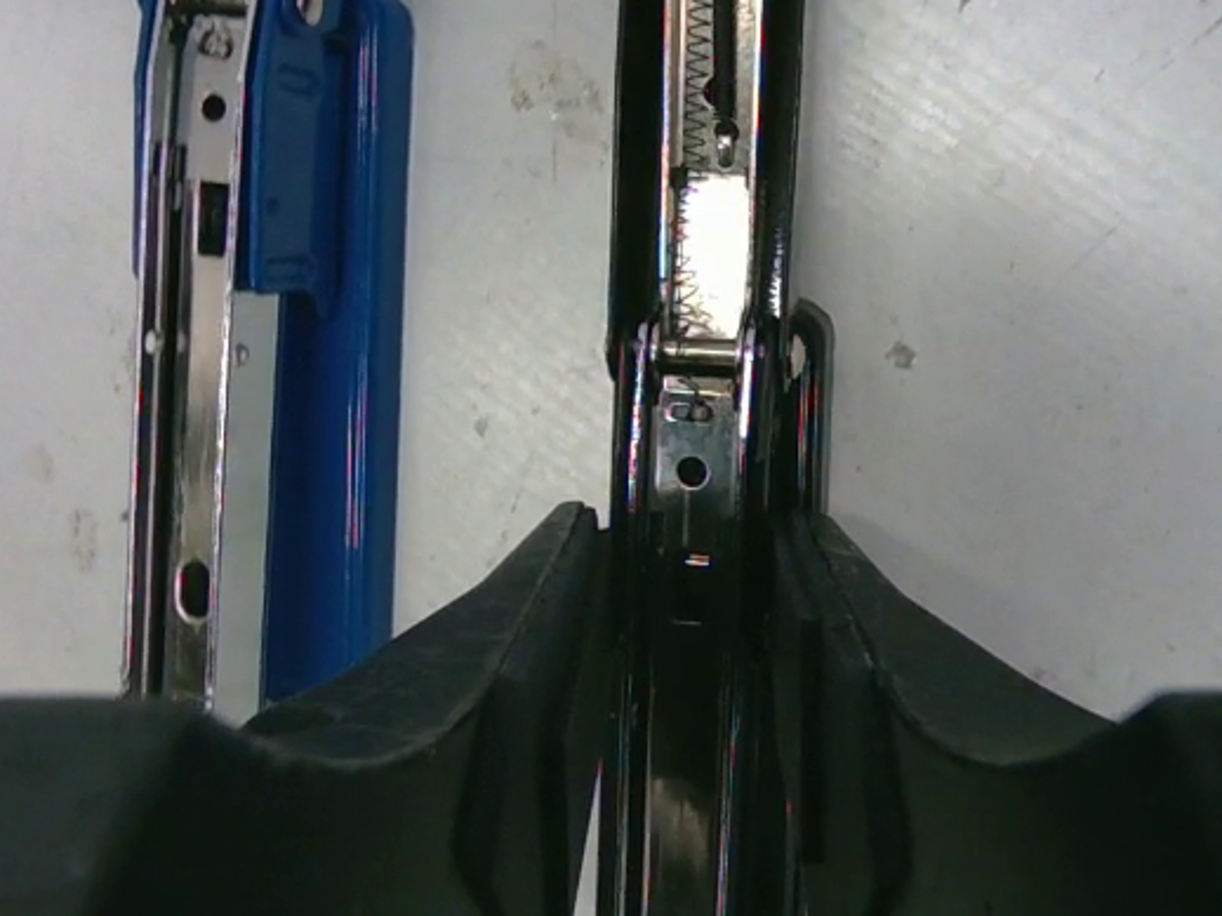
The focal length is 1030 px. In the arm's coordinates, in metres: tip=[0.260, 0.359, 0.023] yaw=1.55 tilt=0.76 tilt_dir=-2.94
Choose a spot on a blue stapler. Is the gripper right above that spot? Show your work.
Blue stapler: pixel (279, 48)
Going straight down, the gripper lands at: (689, 524)
Error right in the image ≈ -0.056 m
Error up in the image ≈ 0.068 m
Image right, in the arm's axes = (cos(yaw), sin(yaw)) = (cos(1.55), sin(1.55)) = (0.021, 1.000)
Image up, in the arm's axes = (-sin(yaw), cos(yaw)) = (-1.000, 0.021)
Move = error right × image right + error up × image up = -0.056 × (0.021, 1.000) + 0.068 × (-1.000, 0.021) = (-0.069, -0.055) m
Target = tip + move = (0.260, 0.359) + (-0.069, -0.055) = (0.191, 0.304) m
Distance to move = √((-0.069)² + (-0.055)²) = 0.088 m
Lined up (within 0.02 m)? 0.088 ≥ 0.02, so no
